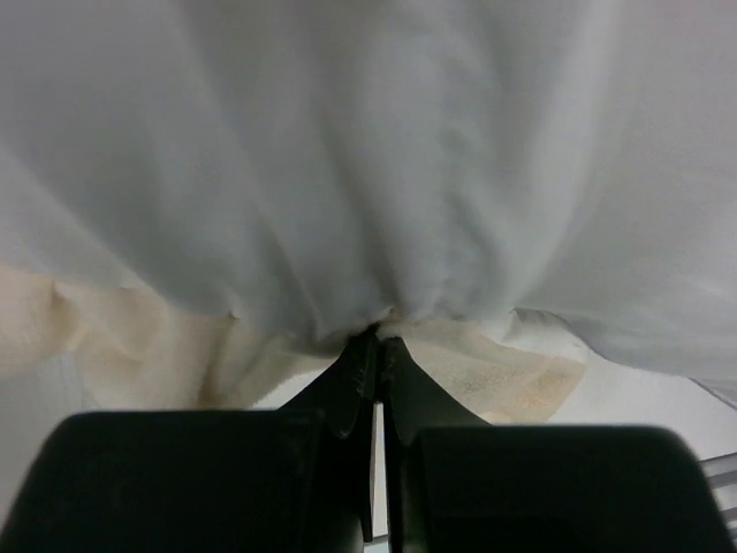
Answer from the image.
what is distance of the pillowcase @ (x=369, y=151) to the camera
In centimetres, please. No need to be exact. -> 13
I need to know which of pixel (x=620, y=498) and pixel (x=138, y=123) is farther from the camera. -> pixel (x=138, y=123)
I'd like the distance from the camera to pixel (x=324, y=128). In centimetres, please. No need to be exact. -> 13
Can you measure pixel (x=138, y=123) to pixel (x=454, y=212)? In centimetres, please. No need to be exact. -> 10
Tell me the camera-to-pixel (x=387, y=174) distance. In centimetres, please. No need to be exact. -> 14
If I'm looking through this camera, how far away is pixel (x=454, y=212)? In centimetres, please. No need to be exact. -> 14
